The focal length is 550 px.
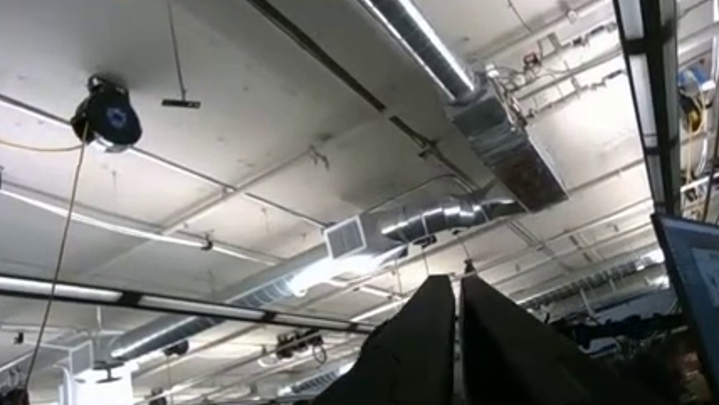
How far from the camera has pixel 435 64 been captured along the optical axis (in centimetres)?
249.8

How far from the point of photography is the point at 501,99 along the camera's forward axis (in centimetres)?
294.8

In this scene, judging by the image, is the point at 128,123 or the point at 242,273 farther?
the point at 242,273

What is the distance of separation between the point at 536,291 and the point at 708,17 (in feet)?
10.20

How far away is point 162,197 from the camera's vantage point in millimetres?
3392

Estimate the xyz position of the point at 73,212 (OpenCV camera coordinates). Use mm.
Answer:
(-1654, 59, 3301)

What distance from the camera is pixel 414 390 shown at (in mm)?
62

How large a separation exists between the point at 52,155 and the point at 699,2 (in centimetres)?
356.4

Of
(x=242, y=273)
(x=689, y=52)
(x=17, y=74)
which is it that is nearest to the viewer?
(x=17, y=74)

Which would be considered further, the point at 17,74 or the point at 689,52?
the point at 689,52

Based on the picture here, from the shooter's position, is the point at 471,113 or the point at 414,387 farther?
the point at 471,113

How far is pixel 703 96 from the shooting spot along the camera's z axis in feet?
11.66

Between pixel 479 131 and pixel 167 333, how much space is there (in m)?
2.85

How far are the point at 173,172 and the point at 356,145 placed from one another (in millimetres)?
1074

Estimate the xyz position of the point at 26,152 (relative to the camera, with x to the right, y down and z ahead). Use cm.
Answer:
(-163.2, -24.8, 281.1)

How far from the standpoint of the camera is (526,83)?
3.19m

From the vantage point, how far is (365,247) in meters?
3.97

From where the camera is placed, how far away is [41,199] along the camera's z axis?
10.299 ft

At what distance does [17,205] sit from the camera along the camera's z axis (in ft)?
10.32

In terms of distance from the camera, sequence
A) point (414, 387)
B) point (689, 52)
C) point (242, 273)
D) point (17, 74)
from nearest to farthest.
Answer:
1. point (414, 387)
2. point (17, 74)
3. point (689, 52)
4. point (242, 273)

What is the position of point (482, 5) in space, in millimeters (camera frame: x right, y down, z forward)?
(606, -961, 2617)

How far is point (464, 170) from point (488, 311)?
12.892 ft

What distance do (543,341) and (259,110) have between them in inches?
116.38
